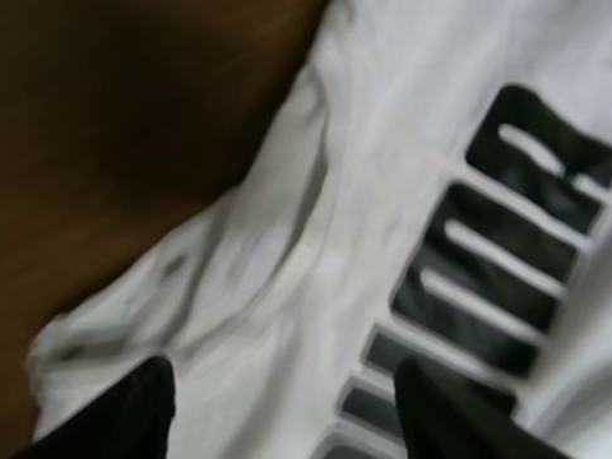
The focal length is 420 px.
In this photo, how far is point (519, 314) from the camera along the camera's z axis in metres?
0.22

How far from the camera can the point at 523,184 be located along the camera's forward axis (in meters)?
0.22

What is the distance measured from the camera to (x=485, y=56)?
0.22 m

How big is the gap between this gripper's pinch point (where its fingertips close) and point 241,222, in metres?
0.11

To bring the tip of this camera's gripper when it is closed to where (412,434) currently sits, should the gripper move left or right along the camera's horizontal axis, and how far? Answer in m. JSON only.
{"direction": "right", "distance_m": 0.028}

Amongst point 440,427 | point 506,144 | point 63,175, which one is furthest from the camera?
point 506,144

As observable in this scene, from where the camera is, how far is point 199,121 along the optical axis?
0.647 ft

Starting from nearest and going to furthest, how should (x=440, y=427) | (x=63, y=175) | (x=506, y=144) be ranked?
(x=440, y=427), (x=63, y=175), (x=506, y=144)

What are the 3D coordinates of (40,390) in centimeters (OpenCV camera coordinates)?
(-12.5, 7.6, 18.7)

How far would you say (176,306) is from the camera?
0.20 m

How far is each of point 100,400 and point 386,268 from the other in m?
0.16

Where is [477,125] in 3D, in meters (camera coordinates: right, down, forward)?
(0.087, -0.053, 0.216)

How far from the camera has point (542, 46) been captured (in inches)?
8.69

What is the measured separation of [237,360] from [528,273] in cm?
15.4

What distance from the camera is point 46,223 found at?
188 millimetres

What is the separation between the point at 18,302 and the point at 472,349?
223 millimetres

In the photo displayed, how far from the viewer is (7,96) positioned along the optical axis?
186mm

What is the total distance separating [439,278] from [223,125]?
13.1cm

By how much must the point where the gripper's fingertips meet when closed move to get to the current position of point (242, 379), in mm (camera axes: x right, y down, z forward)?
(-25, 39, 104)

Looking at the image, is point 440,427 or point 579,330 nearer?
point 440,427

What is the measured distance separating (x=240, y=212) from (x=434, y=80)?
118 mm

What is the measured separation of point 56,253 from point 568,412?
0.27 m

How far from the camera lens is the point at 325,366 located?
20.4cm

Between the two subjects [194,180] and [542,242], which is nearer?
[194,180]

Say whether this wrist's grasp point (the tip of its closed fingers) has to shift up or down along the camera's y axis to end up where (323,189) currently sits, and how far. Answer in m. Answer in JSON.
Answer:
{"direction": "up", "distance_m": 0.054}

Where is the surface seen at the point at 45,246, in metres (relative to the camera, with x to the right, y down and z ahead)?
(-0.123, 0.008, 0.188)

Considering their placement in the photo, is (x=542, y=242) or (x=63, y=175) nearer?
(x=63, y=175)
